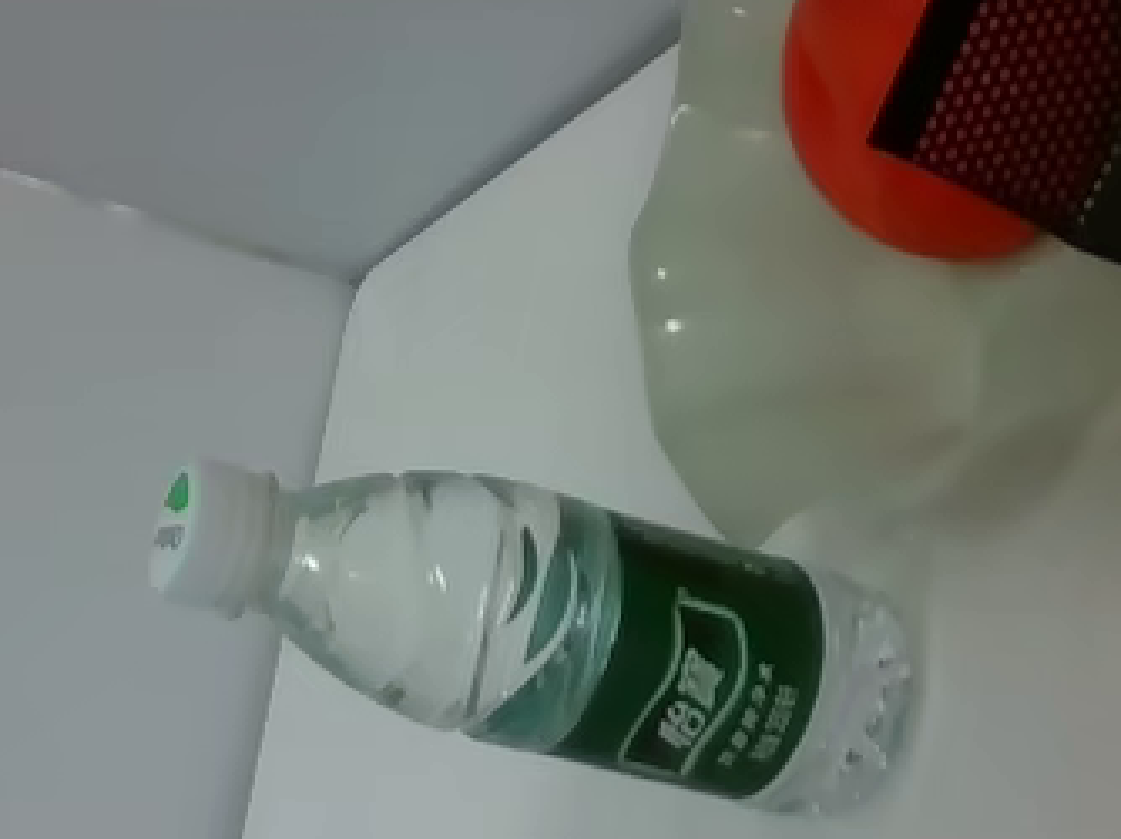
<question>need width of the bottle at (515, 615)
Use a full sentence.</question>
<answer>The width of the bottle at (515, 615) is 5.7 centimeters.</answer>
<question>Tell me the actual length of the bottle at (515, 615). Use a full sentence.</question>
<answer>The object referred to as the bottle at (515, 615) is roughly 17.7 centimeters long.</answer>
